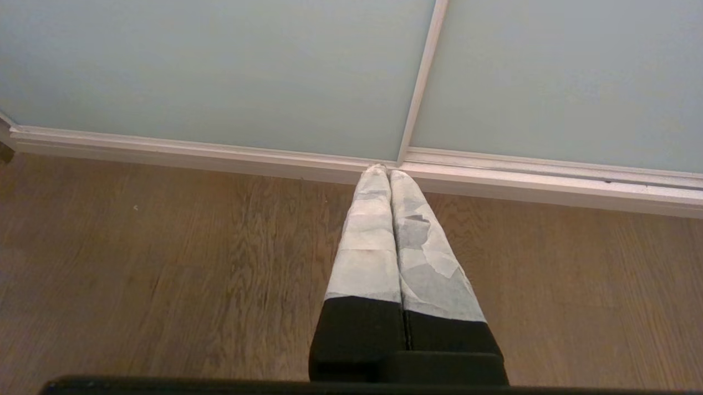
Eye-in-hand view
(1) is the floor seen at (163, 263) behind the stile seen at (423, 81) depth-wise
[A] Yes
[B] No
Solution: [A] Yes
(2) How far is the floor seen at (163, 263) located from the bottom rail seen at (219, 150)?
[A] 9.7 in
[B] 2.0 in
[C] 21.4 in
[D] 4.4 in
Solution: [A] 9.7 in
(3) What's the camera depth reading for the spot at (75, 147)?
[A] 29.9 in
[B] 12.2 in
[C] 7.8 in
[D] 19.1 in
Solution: [A] 29.9 in
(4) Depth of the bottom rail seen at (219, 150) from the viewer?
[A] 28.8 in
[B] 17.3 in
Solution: [A] 28.8 in
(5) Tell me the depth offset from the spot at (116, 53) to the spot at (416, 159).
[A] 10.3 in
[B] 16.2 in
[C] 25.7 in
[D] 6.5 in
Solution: [D] 6.5 in
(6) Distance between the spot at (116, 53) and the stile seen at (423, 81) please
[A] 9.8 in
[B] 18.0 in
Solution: [B] 18.0 in
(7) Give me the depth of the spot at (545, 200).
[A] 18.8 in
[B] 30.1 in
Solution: [B] 30.1 in
